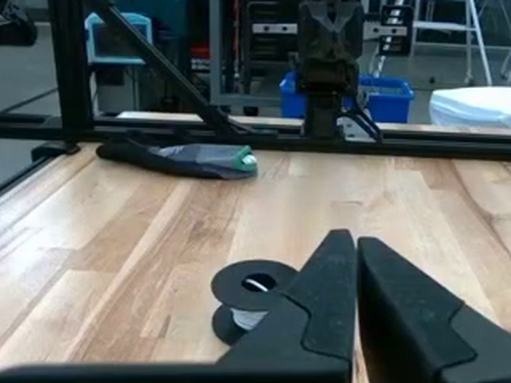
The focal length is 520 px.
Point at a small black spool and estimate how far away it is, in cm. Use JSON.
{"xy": [249, 275], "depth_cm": 38.3}
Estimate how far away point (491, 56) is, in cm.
519.3
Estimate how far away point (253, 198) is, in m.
0.597
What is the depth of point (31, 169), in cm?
64.8
